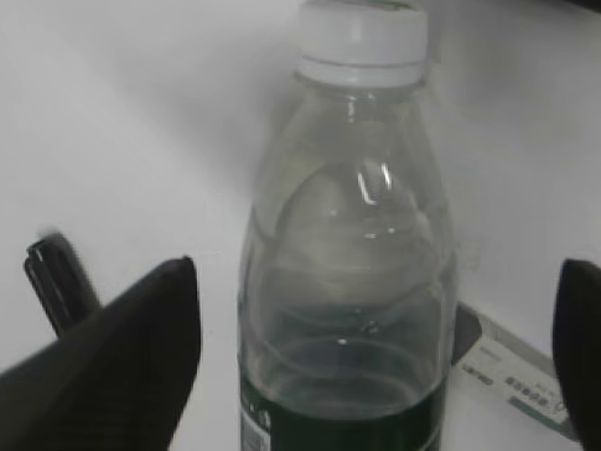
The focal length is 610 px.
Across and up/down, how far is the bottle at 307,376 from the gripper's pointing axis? 1.7 centimeters to the left, 4.3 centimeters down
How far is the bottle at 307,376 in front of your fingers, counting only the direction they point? 2.8 centimeters
